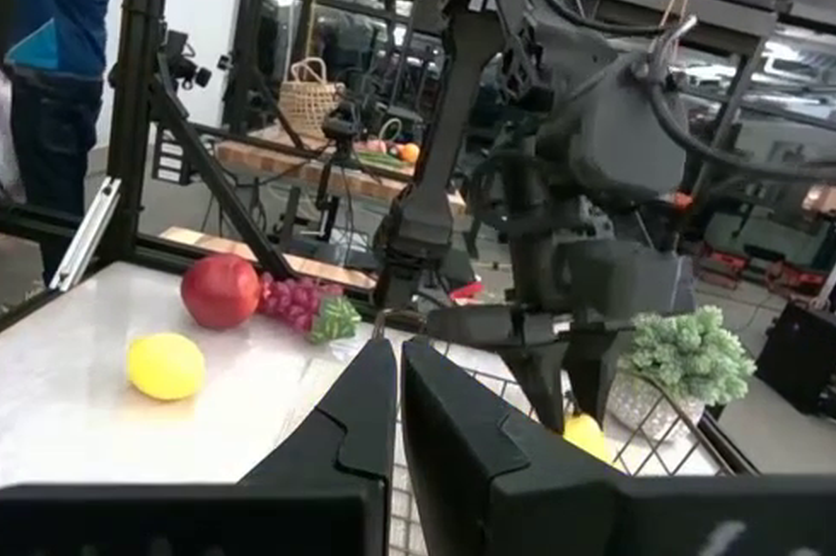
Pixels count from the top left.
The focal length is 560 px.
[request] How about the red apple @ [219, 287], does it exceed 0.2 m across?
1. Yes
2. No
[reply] 2.
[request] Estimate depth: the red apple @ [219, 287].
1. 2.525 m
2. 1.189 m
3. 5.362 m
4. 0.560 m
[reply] 4.
